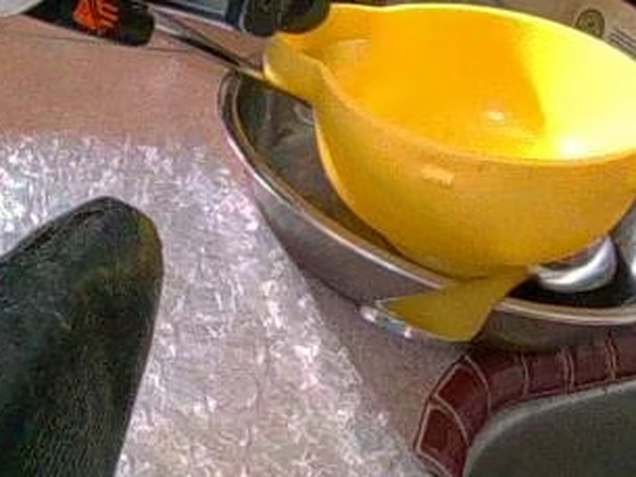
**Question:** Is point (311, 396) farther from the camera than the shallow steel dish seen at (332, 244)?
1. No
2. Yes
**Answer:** 1

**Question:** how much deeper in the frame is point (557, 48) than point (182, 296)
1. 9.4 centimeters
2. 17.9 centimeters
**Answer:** 1

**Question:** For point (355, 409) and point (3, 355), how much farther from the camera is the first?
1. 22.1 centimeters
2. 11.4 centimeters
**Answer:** 2

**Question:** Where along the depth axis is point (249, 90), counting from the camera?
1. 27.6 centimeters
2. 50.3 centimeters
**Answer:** 1

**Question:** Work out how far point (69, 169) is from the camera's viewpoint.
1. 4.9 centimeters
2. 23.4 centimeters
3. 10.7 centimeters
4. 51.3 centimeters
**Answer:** 2

